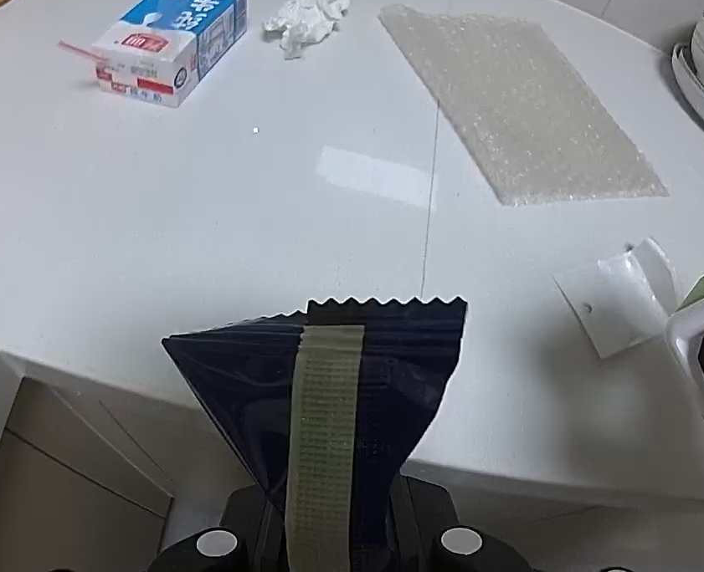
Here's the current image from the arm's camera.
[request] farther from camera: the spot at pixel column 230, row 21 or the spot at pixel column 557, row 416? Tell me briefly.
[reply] Probably the spot at pixel column 230, row 21.
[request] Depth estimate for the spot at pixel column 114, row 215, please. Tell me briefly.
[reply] Its depth is about 0.259 m.
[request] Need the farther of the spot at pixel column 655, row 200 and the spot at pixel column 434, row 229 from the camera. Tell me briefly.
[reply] It would be the spot at pixel column 655, row 200.
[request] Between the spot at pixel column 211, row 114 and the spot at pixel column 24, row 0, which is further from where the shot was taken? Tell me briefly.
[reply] the spot at pixel column 24, row 0
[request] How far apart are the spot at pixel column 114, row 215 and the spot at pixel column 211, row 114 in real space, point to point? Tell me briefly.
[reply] Looks like 0.096 m.
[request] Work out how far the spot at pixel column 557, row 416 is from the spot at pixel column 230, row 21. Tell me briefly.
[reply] ~0.331 m
